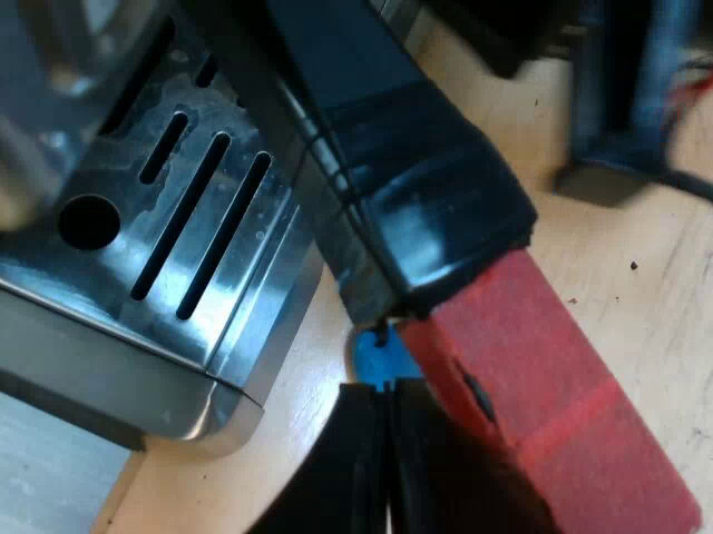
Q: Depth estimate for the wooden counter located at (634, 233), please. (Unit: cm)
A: approximately 33.4 centimeters
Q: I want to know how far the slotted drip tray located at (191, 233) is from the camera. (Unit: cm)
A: approximately 22.5 centimeters
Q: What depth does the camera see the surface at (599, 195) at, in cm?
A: approximately 17.4 centimeters
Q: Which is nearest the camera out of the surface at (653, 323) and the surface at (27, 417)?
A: the surface at (27, 417)
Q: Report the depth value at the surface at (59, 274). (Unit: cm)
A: approximately 21.2 centimeters
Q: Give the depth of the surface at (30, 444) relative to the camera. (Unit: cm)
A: approximately 20.3 centimeters
